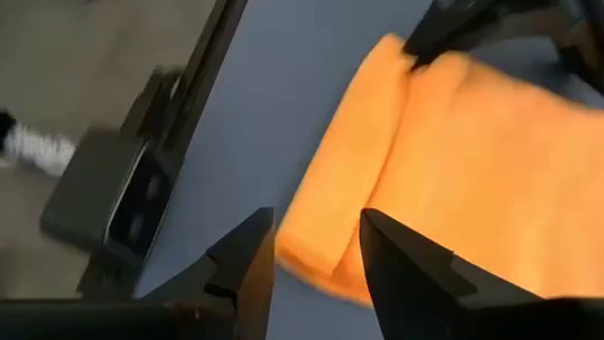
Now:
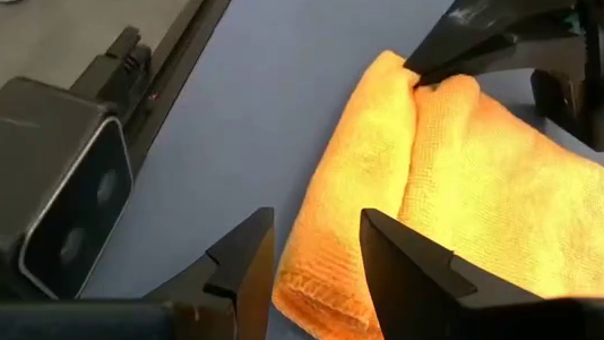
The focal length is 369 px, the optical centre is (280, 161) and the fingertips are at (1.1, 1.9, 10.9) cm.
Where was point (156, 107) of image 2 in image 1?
[190, 113]
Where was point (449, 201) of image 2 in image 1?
[430, 171]
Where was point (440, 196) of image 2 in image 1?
[420, 168]
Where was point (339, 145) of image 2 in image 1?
[334, 133]
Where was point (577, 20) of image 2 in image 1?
out of view
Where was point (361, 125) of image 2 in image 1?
[354, 113]
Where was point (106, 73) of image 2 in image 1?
[143, 109]
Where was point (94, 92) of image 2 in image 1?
[136, 128]
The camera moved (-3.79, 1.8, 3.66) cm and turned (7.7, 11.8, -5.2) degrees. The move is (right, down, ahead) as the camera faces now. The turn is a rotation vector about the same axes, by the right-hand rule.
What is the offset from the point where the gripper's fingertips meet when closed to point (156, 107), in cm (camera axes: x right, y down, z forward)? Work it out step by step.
Same point in image 1: (190, 113)
Lens distortion: small
Corrected for the turn = (190, 113) rotated by (-7.7, -11.8, 5.2) degrees = (108, 149)
Shift in x = 108 - 156 = -48 px
Pixels from centre = 108 - 280 = -172 px
Depth = (focal length × move right - pixels from centre × move ahead) / shift = (369 × (-3.79) - (-172) × 3.66) / (-48) = (-1398.51 - (-629.52)) / (-48) = -768.99 / (-48) = 16.0 cm
Right of the camera = (x - centre x) × depth / focal length = (156 - 280) × 16.0 / 369 = -5.4 cm
Down from the camera = (y - centre y) × depth / focal length = (107 - 161) × 16.0 / 369 = -2.3 cm
From the fingertips = (right, down, depth) - fingertips = (-5.4, -2.3, 16.0) - (1.1, 1.9, 10.9) = (-6.5, -4.2, 5.1) cm
Between the fingers? no
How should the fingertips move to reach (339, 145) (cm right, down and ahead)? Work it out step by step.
Same point in image 1: (334, 133)
Lens distortion: small
Corrected for the turn = (334, 133) rotated by (-7.7, -11.8, 5.2) degrees = (258, 184)
Shift in x = 258 - 339 = -81 px
Pixels from centre = 258 - 280 = -22 px
Depth = (focal length × move right - pixels from centre × move ahead) / shift = (369 × (-3.79) - (-22) × 3.66) / (-81) = (-1398.51 - (-80.52)) / (-81) = -1317.99 / (-81) = 16.3 cm
Right of the camera = (x - centre x) × depth / focal length = (339 - 280) × 16.3 / 369 = 2.6 cm
Down from the camera = (y - centre y) × depth / focal length = (145 - 161) × 16.3 / 369 = -0.7 cm
From the fingertips = (right, down, depth) - fingertips = (2.6, -0.7, 16.3) - (1.1, 1.9, 10.9) = (1.5, -2.6, 5.4) cm
Between the fingers? no
